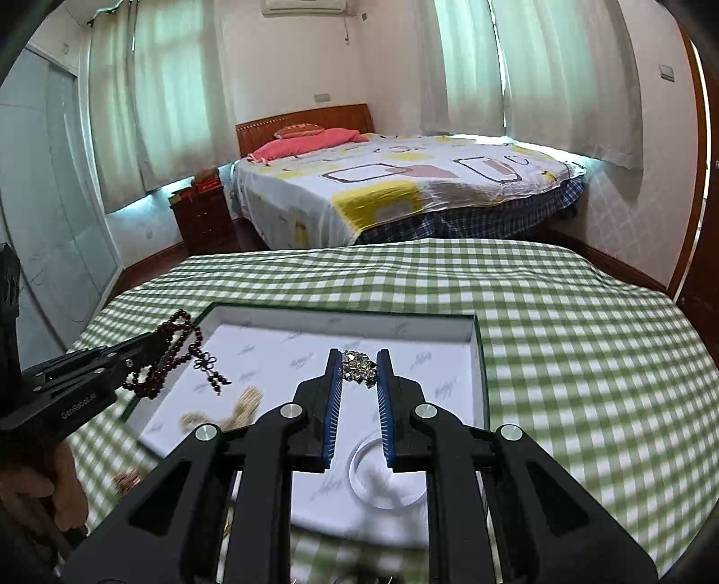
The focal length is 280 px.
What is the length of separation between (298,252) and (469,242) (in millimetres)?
345

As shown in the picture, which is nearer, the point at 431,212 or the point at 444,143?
the point at 431,212

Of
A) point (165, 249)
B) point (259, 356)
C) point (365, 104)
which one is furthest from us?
point (365, 104)

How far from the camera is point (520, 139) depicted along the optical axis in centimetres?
128.8

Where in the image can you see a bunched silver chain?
(358, 369)

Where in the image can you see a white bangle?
[355, 461]

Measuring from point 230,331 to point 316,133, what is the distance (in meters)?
2.15

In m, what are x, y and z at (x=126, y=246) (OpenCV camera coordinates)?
(-2.157, -0.399, 1.870)

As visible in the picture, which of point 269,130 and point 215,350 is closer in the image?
point 215,350

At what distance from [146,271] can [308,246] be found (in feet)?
6.96

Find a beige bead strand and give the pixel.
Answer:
(242, 409)

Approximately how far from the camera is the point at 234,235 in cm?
209.8

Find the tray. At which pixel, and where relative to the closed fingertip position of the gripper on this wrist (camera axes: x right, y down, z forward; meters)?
(476, 359), offset (0.105, 0.027, 0.104)

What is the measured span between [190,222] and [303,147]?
1069 millimetres

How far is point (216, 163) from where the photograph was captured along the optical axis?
198.5 centimetres

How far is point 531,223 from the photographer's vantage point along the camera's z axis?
0.97 m

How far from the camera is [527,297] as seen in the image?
0.32m

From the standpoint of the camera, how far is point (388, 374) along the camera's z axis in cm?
9.9

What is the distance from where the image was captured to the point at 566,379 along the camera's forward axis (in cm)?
20.9

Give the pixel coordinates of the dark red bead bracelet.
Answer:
(172, 354)

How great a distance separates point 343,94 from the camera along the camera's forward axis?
2.34 metres

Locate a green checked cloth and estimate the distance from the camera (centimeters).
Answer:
[584,359], 22.2 centimeters

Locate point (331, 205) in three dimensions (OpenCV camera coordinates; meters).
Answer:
(-0.060, -0.178, 0.561)
